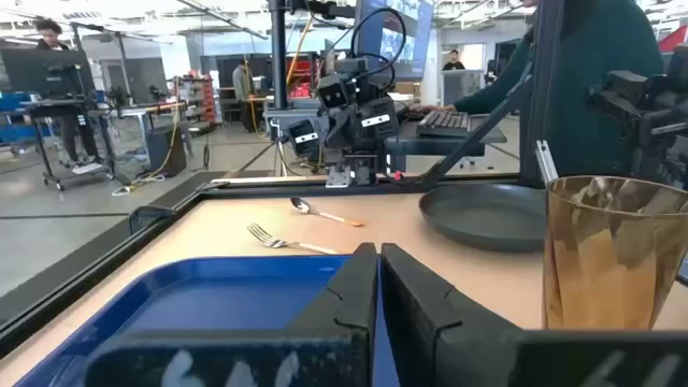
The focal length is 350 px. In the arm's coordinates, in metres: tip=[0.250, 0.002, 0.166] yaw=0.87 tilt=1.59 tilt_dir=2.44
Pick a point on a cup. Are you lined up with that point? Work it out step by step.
Cup: at (617, 216)
Where the gripper would land if it went straight down: below the image
Error right in the image ≈ 0.158 m
Error up in the image ≈ 0.104 m
Image right, in the arm's axes = (cos(yaw), sin(yaw)) = (cos(0.87), sin(0.87)) = (0.645, 0.764)
Image up, in the arm's axes = (-sin(yaw), cos(yaw)) = (-0.764, 0.645)
Move = error right × image right + error up × image up = 0.158 × (0.645, 0.764) + 0.104 × (-0.764, 0.645) = (0.022, 0.188) m
Target = tip + move = (0.250, 0.002) + (0.022, 0.188) = (0.272, 0.190) m
Distance to move = √(0.022² + 0.188²) = 0.189 m
Lined up (within 0.02 m)? 0.189 ≥ 0.02, so no
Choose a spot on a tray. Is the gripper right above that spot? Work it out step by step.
Tray: at (254, 290)
Where the gripper would land if it went straight down: below the image
Error right in the image ≈ -0.136 m
Error up in the image ≈ 0.274 m
Image right, in the arm's axes = (cos(yaw), sin(yaw)) = (cos(0.87), sin(0.87)) = (0.645, 0.764)
Image up, in the arm's axes = (-sin(yaw), cos(yaw)) = (-0.764, 0.645)
Move = error right × image right + error up × image up = -0.136 × (0.645, 0.764) + 0.274 × (-0.764, 0.645) = (-0.297, 0.073) m
Target = tip + move = (0.250, 0.002) + (-0.297, 0.073) = (-0.047, 0.075) m
Distance to move = √((-0.297)² + 0.073²) = 0.306 m
Lined up (within 0.02 m)? 0.306 ≥ 0.02, so no
